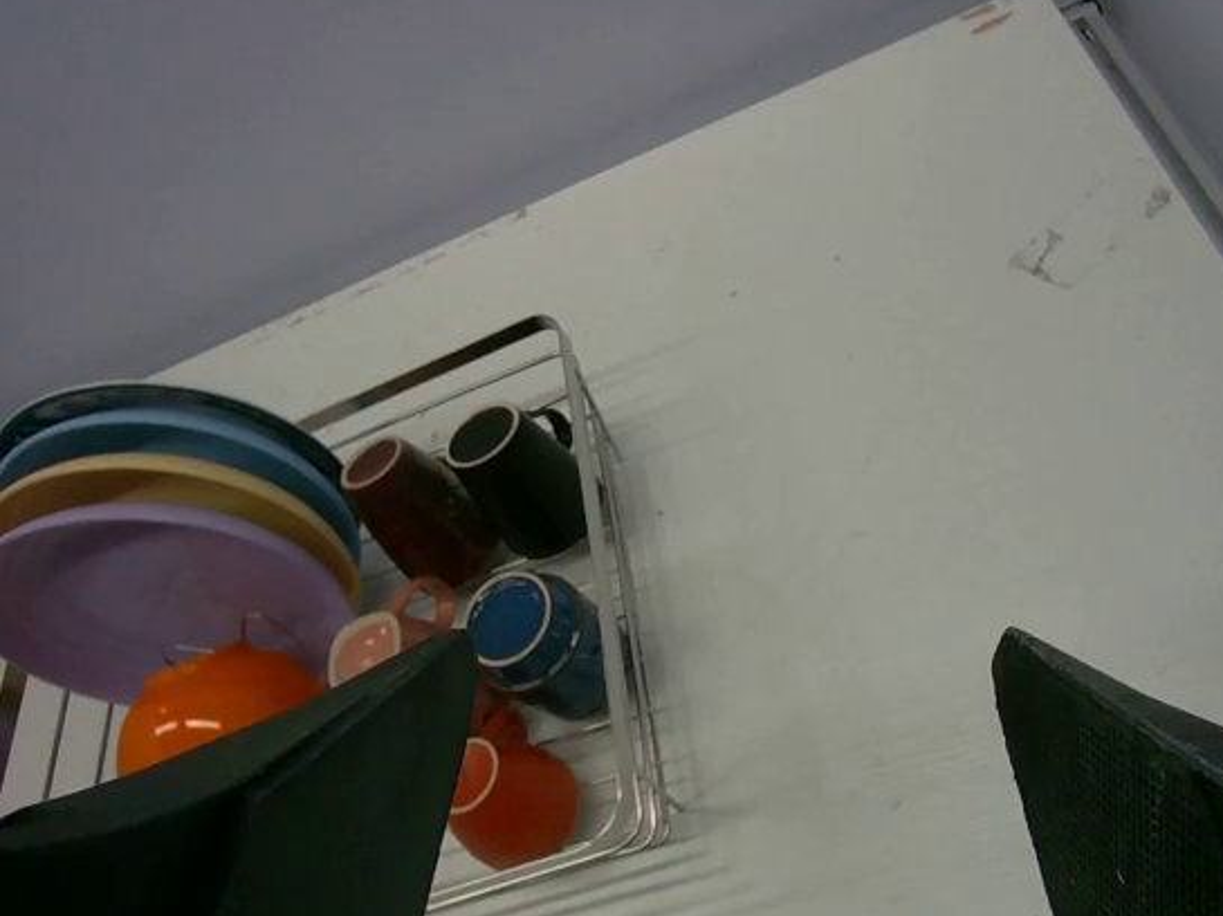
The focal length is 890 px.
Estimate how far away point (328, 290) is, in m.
0.826
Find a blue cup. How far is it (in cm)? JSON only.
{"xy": [530, 623], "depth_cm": 42.8}
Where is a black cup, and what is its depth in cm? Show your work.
Pixel: (521, 474)
Opposite edges: (485, 409), (576, 540)
Apparent size = sqrt((576 - 485)^2 + (540 - 409)^2) = 160 px
True size ≈ 9.2 cm
Depth = focal length * true size / apparent size = 890 * 9.2 / 160 = 51.2 cm
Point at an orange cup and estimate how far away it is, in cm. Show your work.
Pixel: (517, 795)
Opposite edges: (501, 867), (529, 746)
Apparent size = sqrt((529 - 501)^2 + (867 - 746)^2) = 124 px
True size ≈ 5.9 cm
Depth = focal length * true size / apparent size = 890 * 5.9 / 124 = 42.3 cm
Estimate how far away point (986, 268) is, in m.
0.557
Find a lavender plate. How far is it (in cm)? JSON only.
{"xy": [117, 582], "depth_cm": 49.6}
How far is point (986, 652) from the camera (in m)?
0.452
